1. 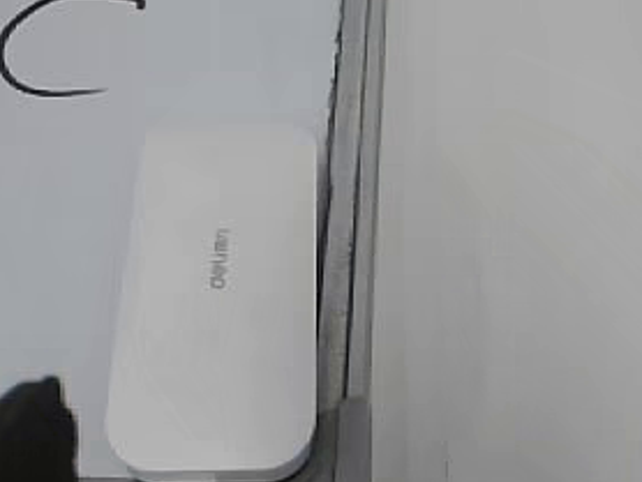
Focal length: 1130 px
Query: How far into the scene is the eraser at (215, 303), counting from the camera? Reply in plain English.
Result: It's roughly 39.7cm from the lens.
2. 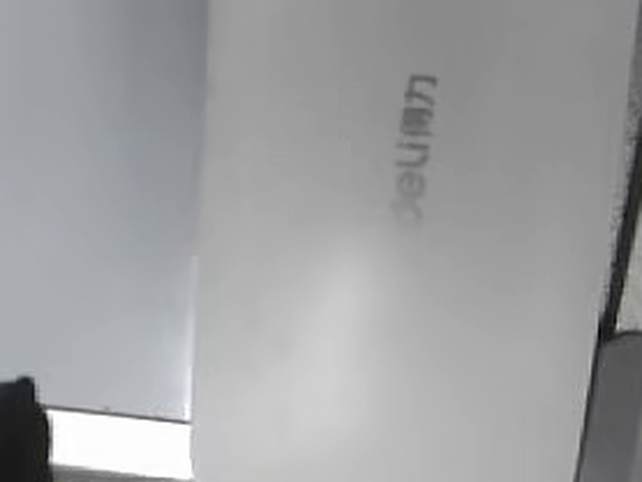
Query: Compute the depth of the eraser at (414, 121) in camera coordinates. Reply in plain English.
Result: The depth is 19.7cm.
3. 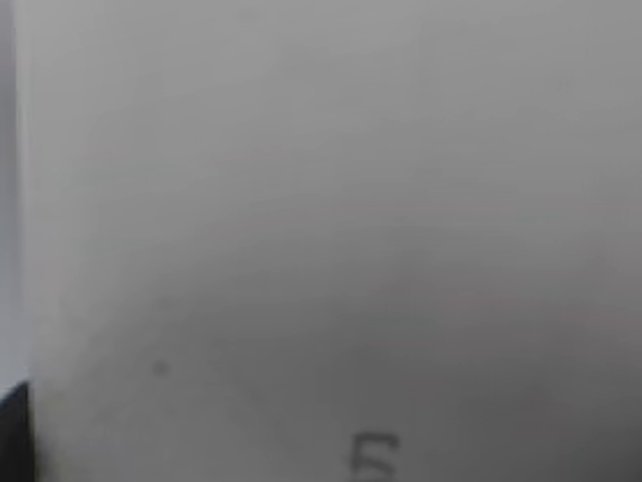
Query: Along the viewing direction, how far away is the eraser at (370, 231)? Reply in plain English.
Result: 9.5cm, roughly.
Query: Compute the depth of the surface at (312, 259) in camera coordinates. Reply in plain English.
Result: Maybe 9.5cm.
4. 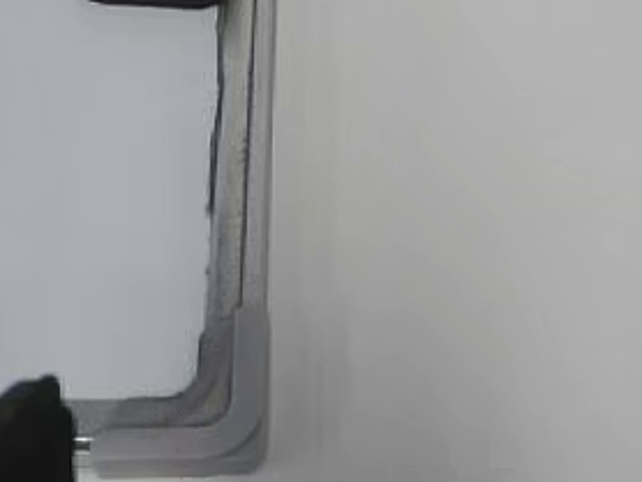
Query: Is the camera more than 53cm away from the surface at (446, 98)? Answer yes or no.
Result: no
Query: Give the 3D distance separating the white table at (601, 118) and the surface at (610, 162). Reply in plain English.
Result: It's about 1.9cm.
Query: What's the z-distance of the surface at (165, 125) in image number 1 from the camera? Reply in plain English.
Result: About 44.6cm from the camera.
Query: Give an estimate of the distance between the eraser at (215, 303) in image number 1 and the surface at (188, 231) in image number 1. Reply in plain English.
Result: Around 3.3cm.
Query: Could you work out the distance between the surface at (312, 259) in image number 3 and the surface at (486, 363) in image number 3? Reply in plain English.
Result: roughly 1.8cm
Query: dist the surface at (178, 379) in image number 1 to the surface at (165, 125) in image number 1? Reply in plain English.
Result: About 11.5cm apart.
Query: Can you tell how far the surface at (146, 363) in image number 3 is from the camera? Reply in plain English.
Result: Roughly 9.8cm.
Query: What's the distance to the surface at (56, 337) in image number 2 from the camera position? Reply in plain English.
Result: 21.5cm from the camera.
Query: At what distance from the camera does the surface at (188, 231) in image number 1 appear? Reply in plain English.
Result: Roughly 41.5cm from the viewpoint.
